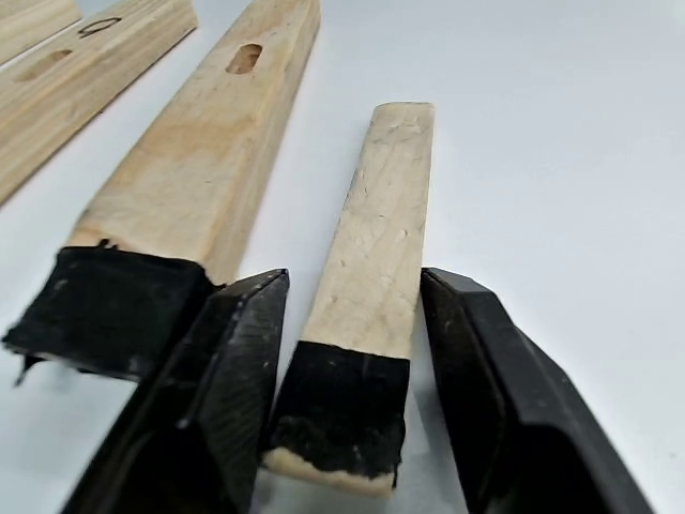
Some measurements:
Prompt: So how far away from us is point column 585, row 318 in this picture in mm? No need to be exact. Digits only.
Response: 94

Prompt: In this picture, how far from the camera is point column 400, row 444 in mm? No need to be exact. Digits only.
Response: 65

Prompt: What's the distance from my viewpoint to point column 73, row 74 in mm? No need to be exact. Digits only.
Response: 152

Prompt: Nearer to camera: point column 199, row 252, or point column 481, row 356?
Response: point column 481, row 356

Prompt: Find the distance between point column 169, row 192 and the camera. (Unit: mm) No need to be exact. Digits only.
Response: 98

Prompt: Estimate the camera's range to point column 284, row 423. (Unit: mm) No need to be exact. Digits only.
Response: 69

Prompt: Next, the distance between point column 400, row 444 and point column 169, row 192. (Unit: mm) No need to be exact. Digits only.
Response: 93

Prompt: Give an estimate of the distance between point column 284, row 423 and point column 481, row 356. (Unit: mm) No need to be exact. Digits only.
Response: 43

